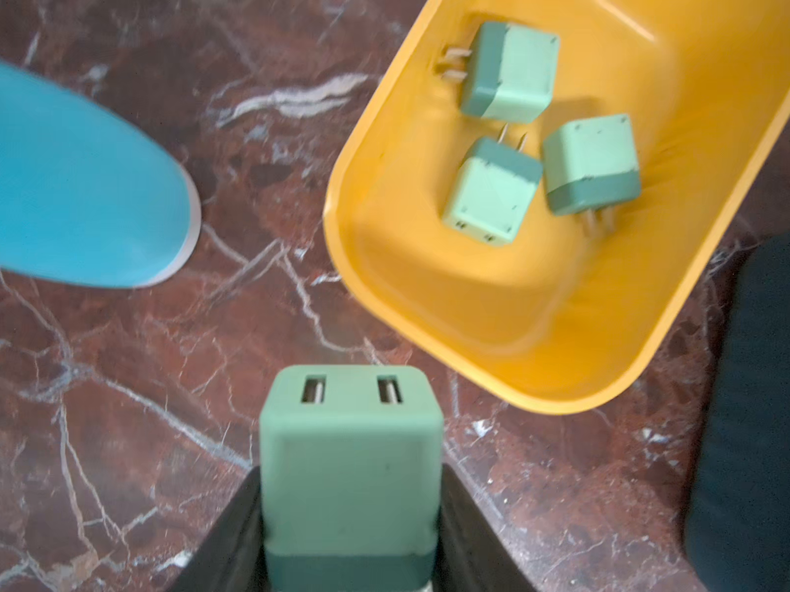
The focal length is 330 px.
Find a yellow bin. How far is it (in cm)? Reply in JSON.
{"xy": [546, 315], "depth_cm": 20.7}
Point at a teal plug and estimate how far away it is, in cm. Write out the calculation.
Location: (351, 422)
Opposite edges: (261, 478), (440, 478)
Span in the image = 440 - 261 = 179 px
Actual span ≈ 3.8 cm
Depth = focal length · actual span / span in the image = 330 · 3.8 / 179 = 7.0 cm
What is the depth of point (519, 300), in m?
0.209
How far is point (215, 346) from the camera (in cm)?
21.1
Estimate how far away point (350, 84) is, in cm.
21.2
